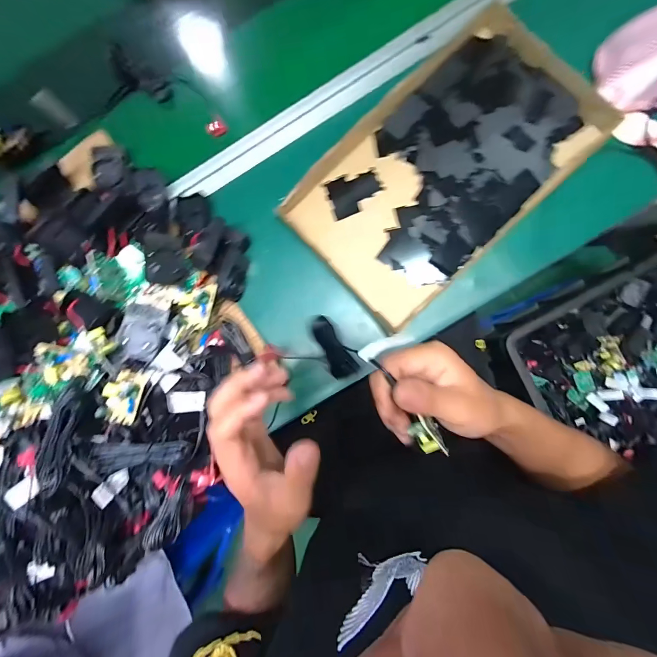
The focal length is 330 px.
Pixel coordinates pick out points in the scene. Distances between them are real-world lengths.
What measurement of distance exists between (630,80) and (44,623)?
877 millimetres

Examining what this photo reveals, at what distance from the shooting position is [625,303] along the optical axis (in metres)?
0.761

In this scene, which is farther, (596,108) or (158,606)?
(158,606)

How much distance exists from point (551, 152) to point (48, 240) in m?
0.580

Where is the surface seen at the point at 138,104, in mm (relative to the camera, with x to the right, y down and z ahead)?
(-249, -294, 439)

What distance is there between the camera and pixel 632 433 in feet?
2.512

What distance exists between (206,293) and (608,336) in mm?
872

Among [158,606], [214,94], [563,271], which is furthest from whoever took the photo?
[563,271]

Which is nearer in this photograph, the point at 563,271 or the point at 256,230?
the point at 256,230

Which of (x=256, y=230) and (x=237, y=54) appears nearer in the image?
(x=256, y=230)

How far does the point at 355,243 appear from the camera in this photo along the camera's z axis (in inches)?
16.00

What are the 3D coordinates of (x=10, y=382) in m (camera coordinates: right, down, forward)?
(-0.350, 0.060, 0.369)

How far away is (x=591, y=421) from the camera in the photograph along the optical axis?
2.526 feet

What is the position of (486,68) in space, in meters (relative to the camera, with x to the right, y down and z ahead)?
(0.190, -0.312, 0.400)

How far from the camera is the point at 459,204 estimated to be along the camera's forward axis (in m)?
0.391

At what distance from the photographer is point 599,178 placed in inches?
15.58

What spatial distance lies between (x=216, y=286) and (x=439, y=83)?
36.4 centimetres

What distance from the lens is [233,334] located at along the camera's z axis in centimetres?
39.4

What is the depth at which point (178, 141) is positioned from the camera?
48.0 centimetres

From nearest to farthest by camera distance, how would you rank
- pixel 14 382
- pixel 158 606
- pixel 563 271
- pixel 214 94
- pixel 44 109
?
pixel 14 382 < pixel 44 109 < pixel 214 94 < pixel 158 606 < pixel 563 271

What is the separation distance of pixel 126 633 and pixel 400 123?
2.938ft

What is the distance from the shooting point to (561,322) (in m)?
0.784

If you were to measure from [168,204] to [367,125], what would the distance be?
26.5 cm
